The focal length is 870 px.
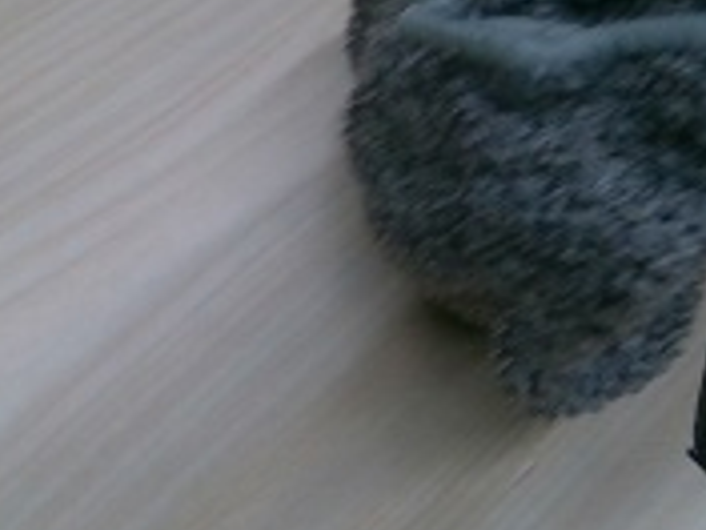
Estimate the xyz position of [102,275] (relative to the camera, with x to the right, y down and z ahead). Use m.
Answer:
(-0.060, 0.002, 0.201)

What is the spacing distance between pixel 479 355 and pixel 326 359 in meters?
0.035

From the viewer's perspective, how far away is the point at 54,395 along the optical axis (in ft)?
0.607

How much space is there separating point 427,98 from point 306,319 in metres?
0.062

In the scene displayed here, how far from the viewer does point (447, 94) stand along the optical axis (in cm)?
16.3

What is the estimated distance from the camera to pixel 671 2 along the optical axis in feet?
0.550

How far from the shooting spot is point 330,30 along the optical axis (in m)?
0.253

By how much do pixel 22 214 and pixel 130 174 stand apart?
2.9 centimetres

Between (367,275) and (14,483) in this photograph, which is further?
(367,275)

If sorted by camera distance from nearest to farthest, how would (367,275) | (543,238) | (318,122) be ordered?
(543,238) < (367,275) < (318,122)

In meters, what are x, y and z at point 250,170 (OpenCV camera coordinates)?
(-0.027, -0.024, 0.223)

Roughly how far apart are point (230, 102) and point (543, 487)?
124mm

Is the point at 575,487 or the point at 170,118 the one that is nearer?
the point at 575,487

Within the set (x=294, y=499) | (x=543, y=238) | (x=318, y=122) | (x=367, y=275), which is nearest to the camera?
(x=543, y=238)

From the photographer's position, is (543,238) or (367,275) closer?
(543,238)

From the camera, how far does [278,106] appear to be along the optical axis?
0.771ft

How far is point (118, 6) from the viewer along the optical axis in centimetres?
24.8

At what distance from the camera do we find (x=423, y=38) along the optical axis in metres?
0.165

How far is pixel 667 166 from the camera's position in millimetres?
156

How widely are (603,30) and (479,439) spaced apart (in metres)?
0.088

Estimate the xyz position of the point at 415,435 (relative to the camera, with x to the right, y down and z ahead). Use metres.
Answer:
(0.013, 0.037, 0.192)

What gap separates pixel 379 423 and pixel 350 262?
4.1 centimetres

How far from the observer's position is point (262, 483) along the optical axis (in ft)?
0.597
